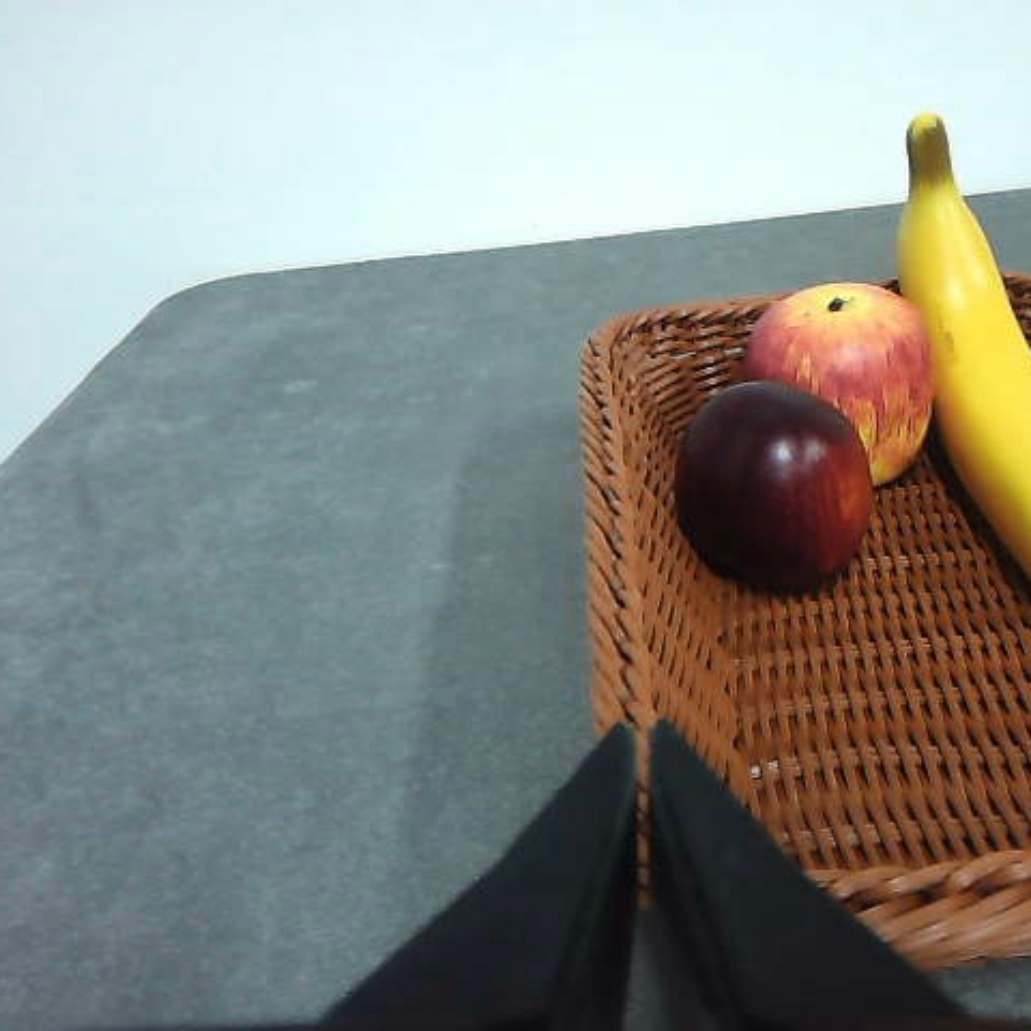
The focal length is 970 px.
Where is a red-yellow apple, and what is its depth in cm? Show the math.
Pixel: (847, 366)
Opposite edges: (782, 299), (927, 424)
Apparent span = sqrt((927 - 782)**2 + (424 - 299)**2) = 191 px
Physical span ~ 6.9 cm
Depth = focal length * physical span / apparent span = 970 * 6.9 / 191 = 35.0 cm
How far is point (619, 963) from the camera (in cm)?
10.3
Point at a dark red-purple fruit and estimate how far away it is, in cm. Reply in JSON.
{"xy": [776, 484], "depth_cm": 29.5}
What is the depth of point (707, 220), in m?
0.72
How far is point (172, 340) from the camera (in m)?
0.61
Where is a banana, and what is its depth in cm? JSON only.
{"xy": [1014, 411], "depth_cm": 33.1}
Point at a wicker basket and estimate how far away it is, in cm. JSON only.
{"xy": [843, 712], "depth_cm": 27.9}
